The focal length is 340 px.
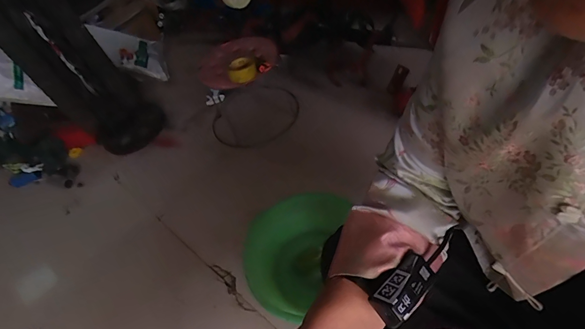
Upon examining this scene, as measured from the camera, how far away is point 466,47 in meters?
0.24

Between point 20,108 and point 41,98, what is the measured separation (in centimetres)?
8.7

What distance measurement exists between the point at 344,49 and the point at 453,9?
3.607 feet

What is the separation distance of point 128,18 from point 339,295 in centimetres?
188.1

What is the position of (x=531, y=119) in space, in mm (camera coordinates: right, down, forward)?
(148, -28, 214)

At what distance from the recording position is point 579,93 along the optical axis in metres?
0.19

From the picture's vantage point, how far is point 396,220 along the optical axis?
14.27 inches

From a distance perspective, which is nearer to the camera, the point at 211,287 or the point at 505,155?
the point at 505,155

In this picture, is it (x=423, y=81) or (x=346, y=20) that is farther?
(x=346, y=20)

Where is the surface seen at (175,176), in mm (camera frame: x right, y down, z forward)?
(-443, 45, 1305)

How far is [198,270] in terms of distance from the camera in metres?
1.02

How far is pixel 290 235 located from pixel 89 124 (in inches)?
37.96

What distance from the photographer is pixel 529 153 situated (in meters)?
0.23

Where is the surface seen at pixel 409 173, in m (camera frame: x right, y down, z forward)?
(0.125, 0.009, 0.367)

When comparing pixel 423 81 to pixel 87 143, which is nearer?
pixel 423 81

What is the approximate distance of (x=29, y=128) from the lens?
127.6 centimetres

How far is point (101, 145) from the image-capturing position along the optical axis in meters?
1.39

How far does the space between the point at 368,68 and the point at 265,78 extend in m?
0.40

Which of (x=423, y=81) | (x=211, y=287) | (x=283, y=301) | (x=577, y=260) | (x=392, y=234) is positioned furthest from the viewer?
(x=211, y=287)

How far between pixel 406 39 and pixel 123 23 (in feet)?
4.49

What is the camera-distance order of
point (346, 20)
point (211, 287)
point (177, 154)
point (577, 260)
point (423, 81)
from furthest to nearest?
1. point (177, 154)
2. point (346, 20)
3. point (211, 287)
4. point (423, 81)
5. point (577, 260)

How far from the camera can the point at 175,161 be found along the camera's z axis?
1326mm

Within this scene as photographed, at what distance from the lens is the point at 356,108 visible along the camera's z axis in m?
1.33
